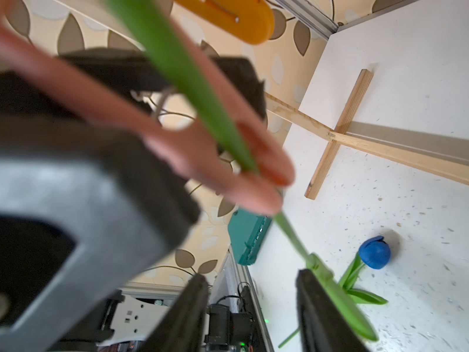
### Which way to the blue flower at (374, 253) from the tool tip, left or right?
right

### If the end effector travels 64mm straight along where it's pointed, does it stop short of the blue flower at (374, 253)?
yes

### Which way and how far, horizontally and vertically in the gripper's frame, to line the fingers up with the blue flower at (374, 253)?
right by 172mm; down by 128mm

